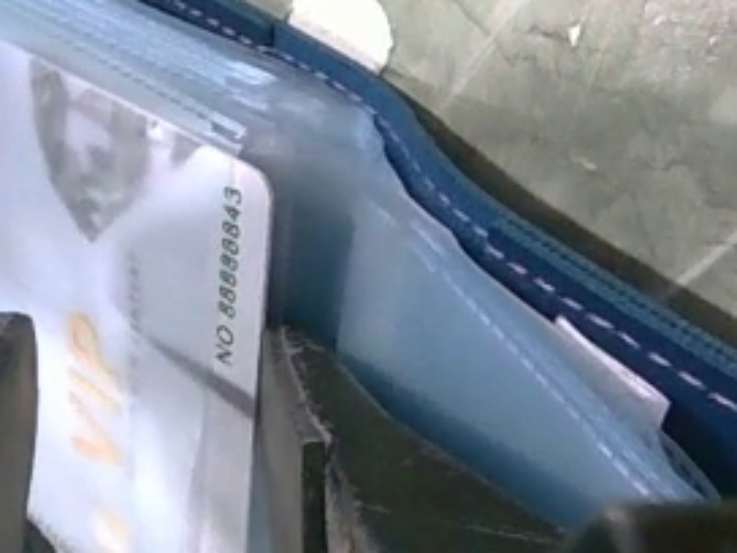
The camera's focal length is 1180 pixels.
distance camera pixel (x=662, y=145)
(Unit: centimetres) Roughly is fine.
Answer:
Around 11 centimetres.
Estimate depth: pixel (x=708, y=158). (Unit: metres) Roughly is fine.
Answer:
The camera is 0.11 metres from pixel (x=708, y=158).
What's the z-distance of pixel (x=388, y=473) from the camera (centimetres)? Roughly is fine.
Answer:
It's about 9 centimetres away.
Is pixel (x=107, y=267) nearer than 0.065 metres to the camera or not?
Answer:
no
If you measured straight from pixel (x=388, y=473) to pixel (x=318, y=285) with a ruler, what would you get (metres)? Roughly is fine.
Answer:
I'd say 0.05 metres.
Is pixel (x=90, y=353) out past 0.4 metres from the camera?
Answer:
no
